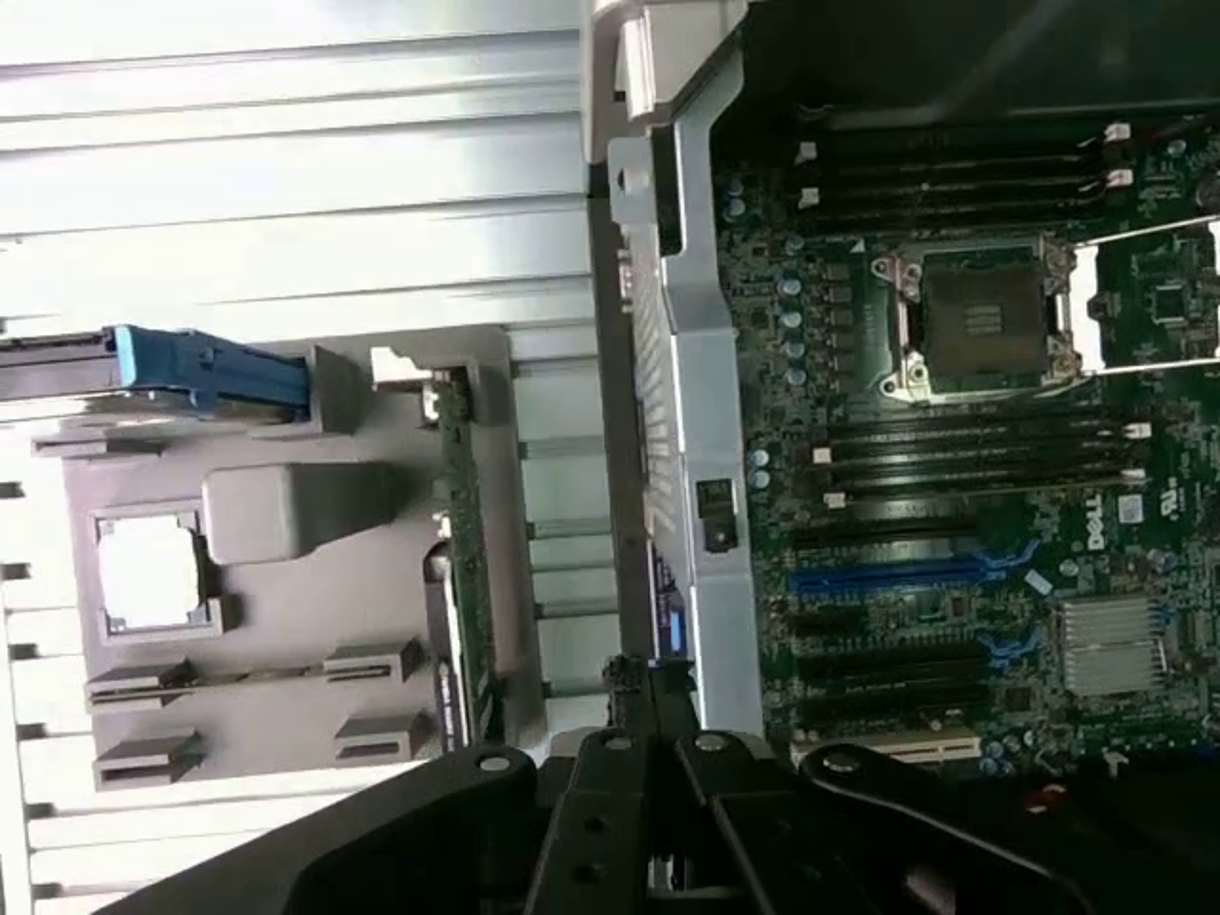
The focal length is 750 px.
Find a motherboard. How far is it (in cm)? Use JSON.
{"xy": [976, 309], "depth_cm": 35.1}
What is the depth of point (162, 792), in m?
0.372
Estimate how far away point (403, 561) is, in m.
0.364
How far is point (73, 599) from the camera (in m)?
0.369
